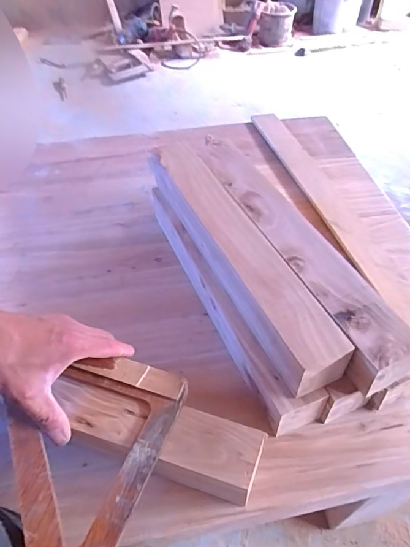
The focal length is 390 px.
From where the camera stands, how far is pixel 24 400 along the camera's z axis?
35.4 cm

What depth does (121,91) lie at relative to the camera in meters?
2.439

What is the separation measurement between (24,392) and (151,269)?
0.299m

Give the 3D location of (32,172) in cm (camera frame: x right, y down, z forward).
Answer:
(-32.8, -18.4, 82.2)

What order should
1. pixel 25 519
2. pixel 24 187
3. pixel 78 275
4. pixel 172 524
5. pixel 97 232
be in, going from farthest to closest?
pixel 24 187 → pixel 97 232 → pixel 78 275 → pixel 172 524 → pixel 25 519

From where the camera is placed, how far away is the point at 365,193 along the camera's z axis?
0.743m

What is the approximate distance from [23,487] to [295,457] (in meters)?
0.267

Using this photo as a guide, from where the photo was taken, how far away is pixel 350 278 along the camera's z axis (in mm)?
423

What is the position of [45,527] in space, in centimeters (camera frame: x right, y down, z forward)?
(-13.3, 21.1, 30.6)

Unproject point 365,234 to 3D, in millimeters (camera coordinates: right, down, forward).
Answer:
(269, -61, 650)

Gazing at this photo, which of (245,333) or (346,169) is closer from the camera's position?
(245,333)

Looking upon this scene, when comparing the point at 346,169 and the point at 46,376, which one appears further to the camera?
the point at 346,169

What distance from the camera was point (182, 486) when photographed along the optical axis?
38.1cm

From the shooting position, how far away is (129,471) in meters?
0.337

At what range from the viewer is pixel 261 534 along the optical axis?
0.750m

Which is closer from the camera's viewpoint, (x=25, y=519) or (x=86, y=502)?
(x=25, y=519)

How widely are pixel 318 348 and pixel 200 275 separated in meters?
0.214

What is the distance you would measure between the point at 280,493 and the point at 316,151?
0.697 metres

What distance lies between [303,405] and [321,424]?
0.064 meters

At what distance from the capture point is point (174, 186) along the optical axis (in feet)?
1.905

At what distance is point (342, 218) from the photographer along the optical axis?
26.05 inches

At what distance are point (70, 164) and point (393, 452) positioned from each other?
2.538 feet

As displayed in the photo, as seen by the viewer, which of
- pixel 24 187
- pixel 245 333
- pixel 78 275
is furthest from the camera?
pixel 24 187
